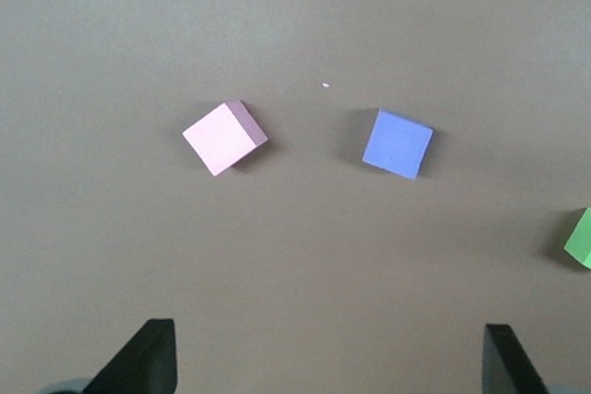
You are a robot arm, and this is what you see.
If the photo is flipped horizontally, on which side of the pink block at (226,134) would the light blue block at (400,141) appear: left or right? left
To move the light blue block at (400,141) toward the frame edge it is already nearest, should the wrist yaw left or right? left
